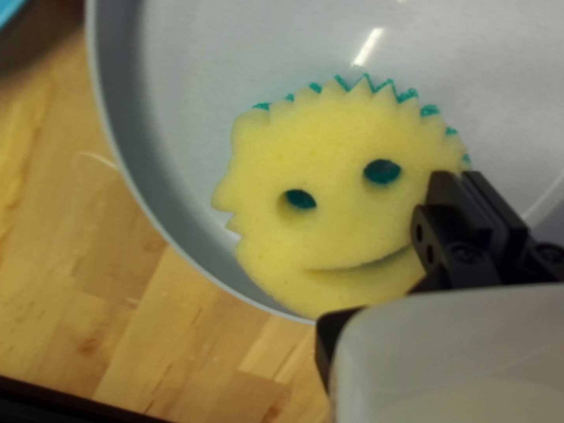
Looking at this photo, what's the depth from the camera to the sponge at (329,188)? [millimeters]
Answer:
154 mm from the camera.
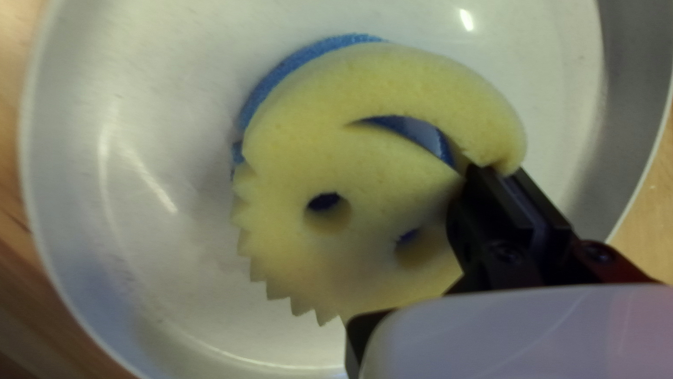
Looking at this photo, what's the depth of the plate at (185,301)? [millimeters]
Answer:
182 mm from the camera.
